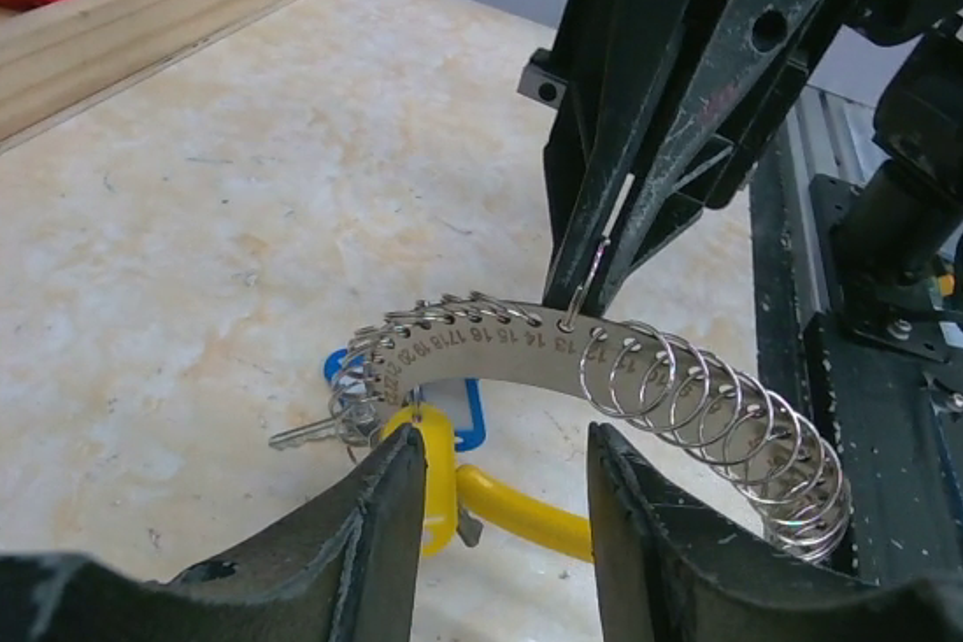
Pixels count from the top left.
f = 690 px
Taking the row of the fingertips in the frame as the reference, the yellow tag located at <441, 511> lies below it.
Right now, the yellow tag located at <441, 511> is 41 millimeters from the gripper tips.
